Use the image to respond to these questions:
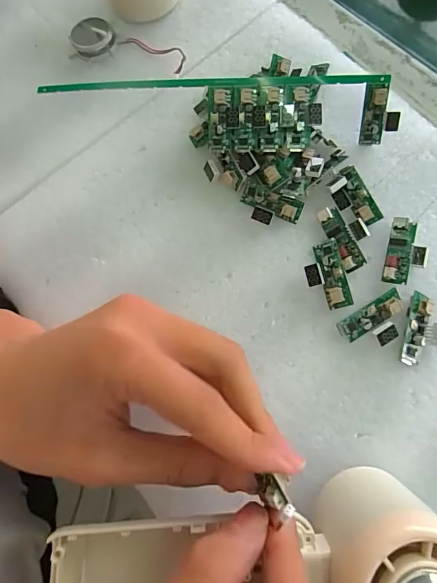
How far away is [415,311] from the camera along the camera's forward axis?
22.5 cm

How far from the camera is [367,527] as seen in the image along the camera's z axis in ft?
0.566

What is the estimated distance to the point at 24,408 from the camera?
6.92 inches

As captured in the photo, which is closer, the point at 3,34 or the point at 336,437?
the point at 336,437

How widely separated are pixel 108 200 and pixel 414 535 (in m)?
0.224

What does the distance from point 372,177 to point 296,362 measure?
0.398 feet

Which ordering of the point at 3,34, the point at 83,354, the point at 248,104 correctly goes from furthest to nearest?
the point at 3,34 > the point at 248,104 > the point at 83,354

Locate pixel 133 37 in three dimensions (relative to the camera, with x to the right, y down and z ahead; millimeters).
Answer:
(-64, -187, 274)

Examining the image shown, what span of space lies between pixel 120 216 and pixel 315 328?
0.136 m

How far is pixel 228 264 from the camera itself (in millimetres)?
240

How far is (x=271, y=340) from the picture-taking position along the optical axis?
0.765ft

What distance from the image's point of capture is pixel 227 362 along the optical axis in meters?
0.184

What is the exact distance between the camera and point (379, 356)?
0.746ft

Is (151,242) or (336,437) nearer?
(336,437)

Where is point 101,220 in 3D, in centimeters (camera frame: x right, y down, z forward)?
(-7.3, -4.6, 25.4)

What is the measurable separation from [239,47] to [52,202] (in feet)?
0.549

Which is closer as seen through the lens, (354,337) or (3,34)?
(354,337)

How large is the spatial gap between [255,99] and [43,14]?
0.199 m

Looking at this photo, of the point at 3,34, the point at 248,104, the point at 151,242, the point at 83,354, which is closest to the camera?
the point at 83,354

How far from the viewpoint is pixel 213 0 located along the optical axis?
272 millimetres

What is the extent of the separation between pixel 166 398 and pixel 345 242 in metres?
0.131

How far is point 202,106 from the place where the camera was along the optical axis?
239mm

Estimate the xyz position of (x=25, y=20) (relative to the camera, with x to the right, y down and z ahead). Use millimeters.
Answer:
(-151, -211, 292)
